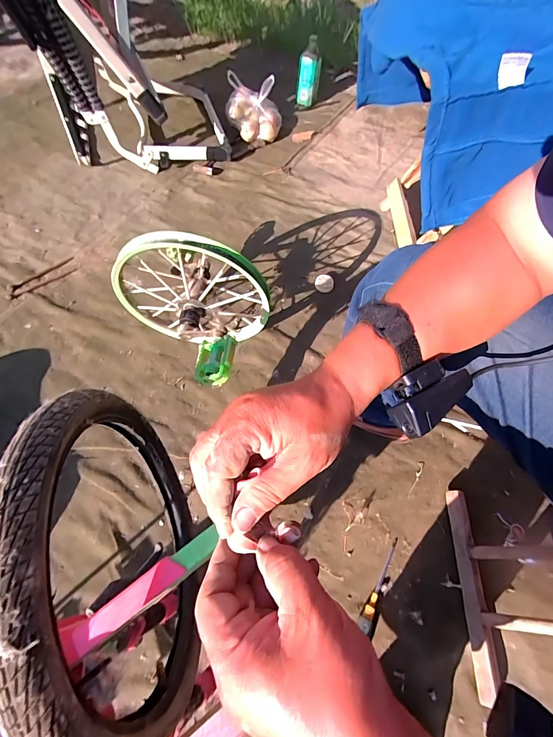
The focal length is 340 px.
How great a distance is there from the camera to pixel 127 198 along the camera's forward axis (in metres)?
1.125

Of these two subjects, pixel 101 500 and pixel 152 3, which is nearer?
pixel 101 500

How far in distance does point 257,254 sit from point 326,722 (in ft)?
3.312

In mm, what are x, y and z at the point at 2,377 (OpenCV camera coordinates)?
(-606, 20, 796)

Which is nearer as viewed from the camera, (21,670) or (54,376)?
(21,670)

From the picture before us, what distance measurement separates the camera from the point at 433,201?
65.1 centimetres

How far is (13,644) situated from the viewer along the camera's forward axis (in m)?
0.229

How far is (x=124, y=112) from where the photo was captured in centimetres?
131.8

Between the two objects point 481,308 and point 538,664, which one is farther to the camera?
point 538,664

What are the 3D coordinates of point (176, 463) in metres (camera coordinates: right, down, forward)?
(-0.205, 0.197, 0.723)

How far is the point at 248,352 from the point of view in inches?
33.54

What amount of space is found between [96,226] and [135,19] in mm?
1563

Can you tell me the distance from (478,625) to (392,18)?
1.067 meters

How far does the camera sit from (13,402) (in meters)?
0.769

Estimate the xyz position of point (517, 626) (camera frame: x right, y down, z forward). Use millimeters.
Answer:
(387, 412, 523)

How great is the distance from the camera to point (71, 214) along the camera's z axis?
1052 mm

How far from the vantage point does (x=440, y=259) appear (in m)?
0.273

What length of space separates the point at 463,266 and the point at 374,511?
0.555 meters

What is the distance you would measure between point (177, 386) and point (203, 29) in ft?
6.661

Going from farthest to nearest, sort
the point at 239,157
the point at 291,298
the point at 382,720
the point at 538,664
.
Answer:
the point at 239,157
the point at 291,298
the point at 538,664
the point at 382,720

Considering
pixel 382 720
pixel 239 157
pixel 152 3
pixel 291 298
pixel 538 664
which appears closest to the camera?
pixel 382 720

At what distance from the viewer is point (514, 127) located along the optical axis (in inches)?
20.88

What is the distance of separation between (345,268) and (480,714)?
97.6cm
